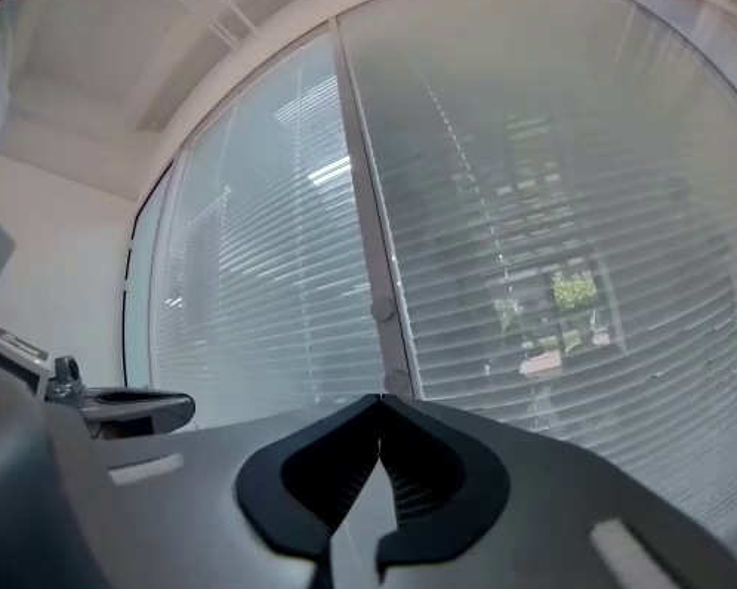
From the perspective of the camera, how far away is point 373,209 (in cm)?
32.7

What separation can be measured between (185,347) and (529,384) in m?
0.827

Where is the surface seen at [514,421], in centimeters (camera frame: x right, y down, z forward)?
(16.8, 14.9, 20.9)

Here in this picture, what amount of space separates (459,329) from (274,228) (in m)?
0.393

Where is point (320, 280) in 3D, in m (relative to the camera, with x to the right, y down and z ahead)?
(-0.078, -0.023, 0.360)

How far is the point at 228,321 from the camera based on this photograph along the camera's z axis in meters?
0.472

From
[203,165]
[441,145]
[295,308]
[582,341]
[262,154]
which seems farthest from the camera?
[203,165]

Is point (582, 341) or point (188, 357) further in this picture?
point (188, 357)

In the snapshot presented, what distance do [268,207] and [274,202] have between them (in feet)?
0.065

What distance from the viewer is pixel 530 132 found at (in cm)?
22.6

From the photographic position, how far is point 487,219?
24.9 centimetres

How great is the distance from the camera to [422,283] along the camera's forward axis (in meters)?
0.280

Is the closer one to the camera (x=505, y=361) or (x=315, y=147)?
(x=505, y=361)

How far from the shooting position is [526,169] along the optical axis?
229 mm

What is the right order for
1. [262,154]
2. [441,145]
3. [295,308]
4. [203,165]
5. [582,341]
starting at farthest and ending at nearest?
[203,165], [262,154], [295,308], [441,145], [582,341]

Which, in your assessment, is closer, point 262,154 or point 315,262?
point 315,262

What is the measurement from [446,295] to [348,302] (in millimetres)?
142

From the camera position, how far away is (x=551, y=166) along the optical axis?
0.697 feet

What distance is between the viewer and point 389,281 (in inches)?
11.84

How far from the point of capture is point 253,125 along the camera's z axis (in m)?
0.565

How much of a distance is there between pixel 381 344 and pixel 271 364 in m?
0.229

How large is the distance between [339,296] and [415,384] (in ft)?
0.546

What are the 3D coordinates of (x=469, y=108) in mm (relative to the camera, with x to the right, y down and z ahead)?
(154, -294, 270)
